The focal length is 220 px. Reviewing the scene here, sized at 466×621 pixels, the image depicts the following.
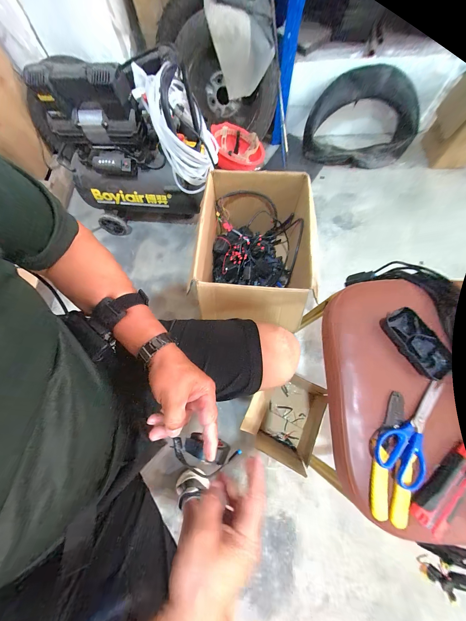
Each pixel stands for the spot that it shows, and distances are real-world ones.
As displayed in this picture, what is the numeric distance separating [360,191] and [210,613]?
130.2cm

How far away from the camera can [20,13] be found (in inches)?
28.69

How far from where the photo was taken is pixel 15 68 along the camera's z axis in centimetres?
80.6

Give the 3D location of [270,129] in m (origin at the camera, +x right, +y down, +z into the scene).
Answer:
(0.170, -0.818, 0.997)

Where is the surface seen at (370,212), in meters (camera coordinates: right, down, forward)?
(0.594, -0.423, 0.959)

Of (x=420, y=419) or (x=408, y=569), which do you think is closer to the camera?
(x=420, y=419)

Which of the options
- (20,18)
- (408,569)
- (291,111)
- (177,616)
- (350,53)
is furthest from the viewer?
(291,111)

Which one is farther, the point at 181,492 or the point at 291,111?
the point at 291,111

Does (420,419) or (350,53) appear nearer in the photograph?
(420,419)

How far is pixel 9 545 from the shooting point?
0.178 metres

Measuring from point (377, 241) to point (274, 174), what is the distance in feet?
1.633

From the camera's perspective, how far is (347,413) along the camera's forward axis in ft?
1.214

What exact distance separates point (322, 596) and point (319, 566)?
57 millimetres

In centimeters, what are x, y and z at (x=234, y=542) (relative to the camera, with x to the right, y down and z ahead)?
(0.2, 23.5, 22.4)

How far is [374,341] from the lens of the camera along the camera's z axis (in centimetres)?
37.5

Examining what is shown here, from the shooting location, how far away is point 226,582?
0.681 feet

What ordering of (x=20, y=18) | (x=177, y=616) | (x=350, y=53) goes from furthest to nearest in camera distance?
(x=350, y=53) → (x=20, y=18) → (x=177, y=616)

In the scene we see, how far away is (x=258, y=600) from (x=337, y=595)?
0.207m

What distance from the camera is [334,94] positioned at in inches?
35.17

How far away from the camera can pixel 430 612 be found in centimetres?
57.2

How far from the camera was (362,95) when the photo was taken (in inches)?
35.99

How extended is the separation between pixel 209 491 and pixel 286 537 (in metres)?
0.600

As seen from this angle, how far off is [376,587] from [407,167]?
1495 millimetres
